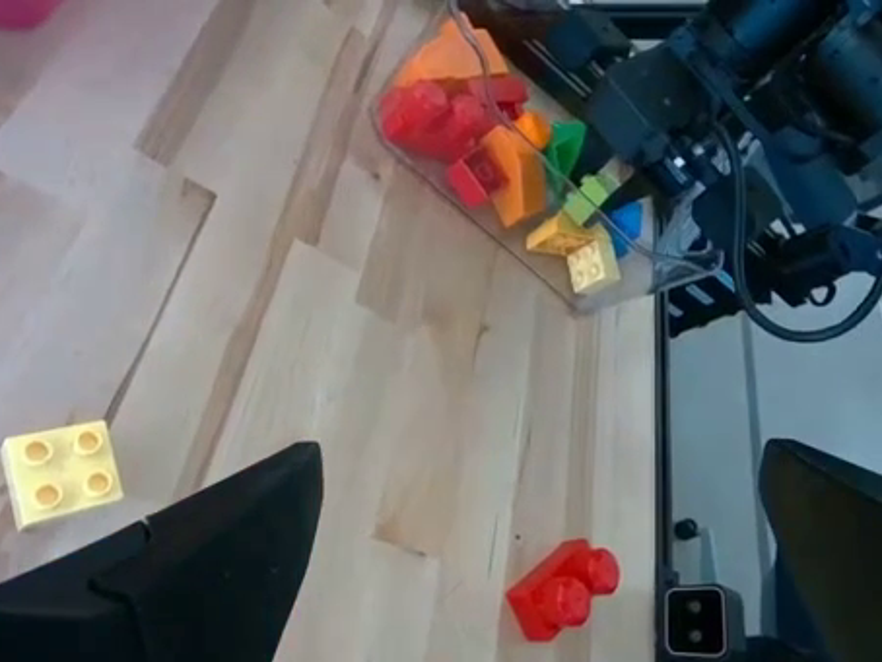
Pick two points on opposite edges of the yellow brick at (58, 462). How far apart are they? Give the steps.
True size ≈ 3.1 cm
Edge pixels: (52, 430), (70, 513)
Size in the image = √((70 - 52)² + (513 - 430)²) = 85 px
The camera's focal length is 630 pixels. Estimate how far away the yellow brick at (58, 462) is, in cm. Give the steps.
Depth = focal length × true size / size in the image = 630 × 3.1 / 85 = 23.0 cm
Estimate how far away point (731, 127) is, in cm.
38.6
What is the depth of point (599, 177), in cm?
45.7
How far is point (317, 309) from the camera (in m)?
0.34
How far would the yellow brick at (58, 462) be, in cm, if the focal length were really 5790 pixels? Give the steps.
Depth = focal length × true size / size in the image = 5790 × 3.1 / 85 = 211.2 cm
